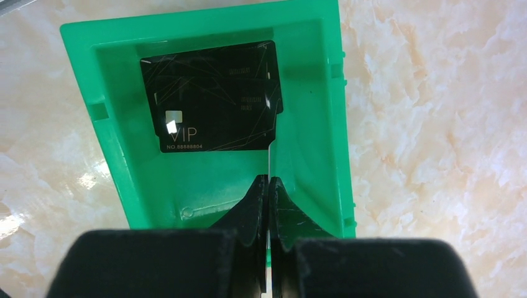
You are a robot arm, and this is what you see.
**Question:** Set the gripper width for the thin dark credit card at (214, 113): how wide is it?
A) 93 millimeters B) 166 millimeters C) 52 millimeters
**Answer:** C

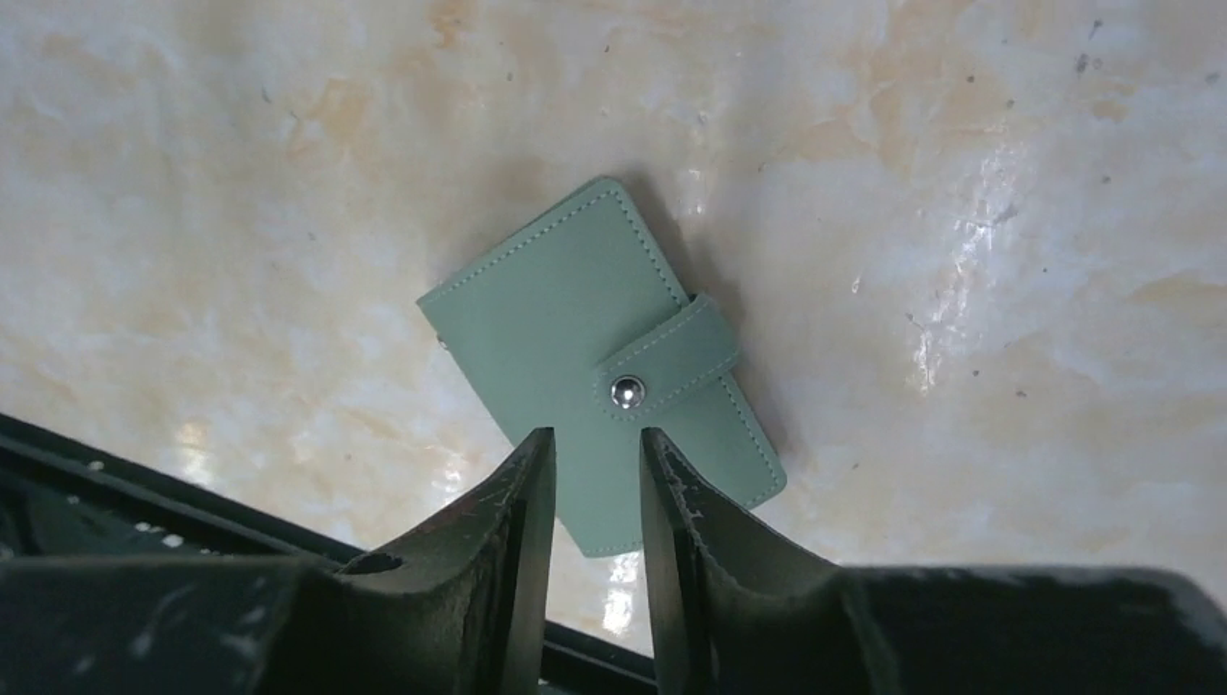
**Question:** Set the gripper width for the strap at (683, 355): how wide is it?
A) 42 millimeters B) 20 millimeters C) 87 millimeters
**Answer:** B

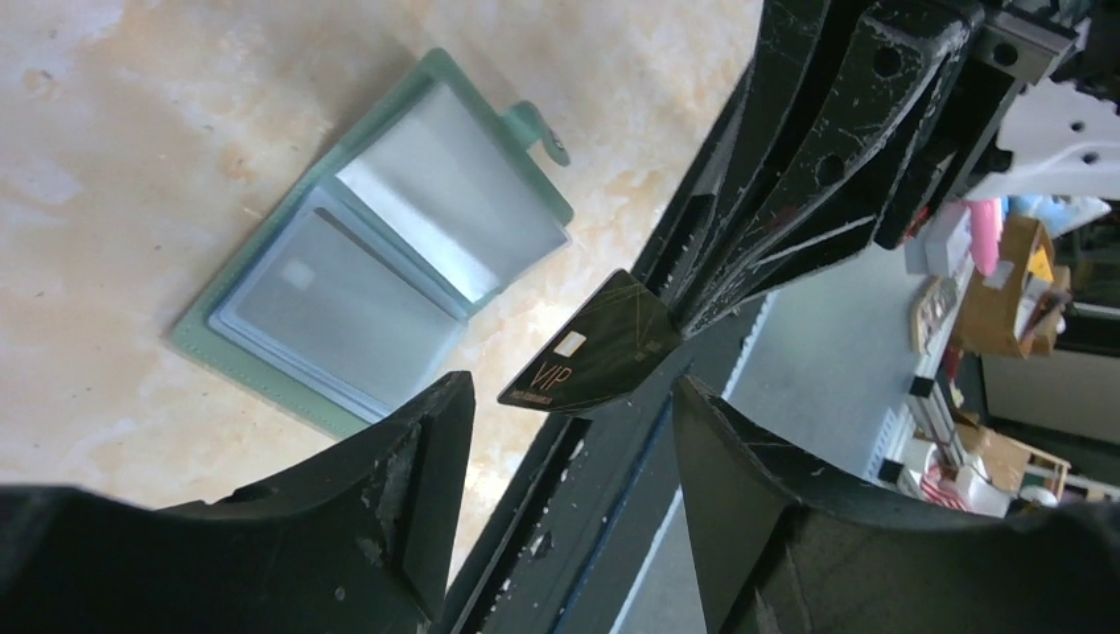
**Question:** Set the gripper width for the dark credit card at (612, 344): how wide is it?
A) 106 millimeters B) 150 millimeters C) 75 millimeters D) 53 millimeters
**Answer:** D

